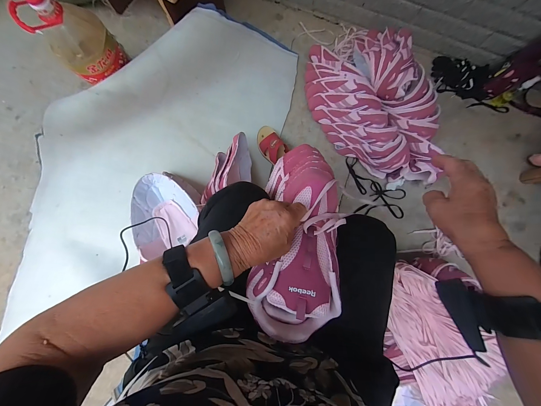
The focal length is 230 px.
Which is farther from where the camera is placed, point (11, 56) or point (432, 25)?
point (11, 56)

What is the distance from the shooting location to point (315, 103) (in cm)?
79.0

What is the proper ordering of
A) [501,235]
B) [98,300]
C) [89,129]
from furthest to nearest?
[89,129], [501,235], [98,300]

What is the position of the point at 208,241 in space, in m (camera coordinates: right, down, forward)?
(-0.071, 0.044, 0.262)

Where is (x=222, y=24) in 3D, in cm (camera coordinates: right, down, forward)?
(-14.6, -54.4, 69.6)

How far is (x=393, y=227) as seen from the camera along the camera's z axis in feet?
2.839

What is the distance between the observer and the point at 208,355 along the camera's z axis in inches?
11.15

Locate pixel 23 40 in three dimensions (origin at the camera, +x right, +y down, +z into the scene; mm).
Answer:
(-915, -600, 846)

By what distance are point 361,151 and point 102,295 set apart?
2.438 ft

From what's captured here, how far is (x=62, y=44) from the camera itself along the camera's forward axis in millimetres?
587

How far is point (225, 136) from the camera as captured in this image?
2.783 ft

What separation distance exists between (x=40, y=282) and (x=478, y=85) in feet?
5.310

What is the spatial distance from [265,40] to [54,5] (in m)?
0.585

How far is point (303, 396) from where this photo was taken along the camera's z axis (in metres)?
0.232

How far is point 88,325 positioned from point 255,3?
1166 millimetres

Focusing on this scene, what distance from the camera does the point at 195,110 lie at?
2.677 feet

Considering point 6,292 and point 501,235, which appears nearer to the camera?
point 501,235

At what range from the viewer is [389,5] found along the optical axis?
765mm

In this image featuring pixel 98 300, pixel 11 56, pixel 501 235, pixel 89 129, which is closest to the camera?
pixel 98 300

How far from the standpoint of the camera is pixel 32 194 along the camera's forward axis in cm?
81.3

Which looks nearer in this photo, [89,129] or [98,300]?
[98,300]

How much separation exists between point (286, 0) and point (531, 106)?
0.978 metres

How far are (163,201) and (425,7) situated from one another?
0.998 m
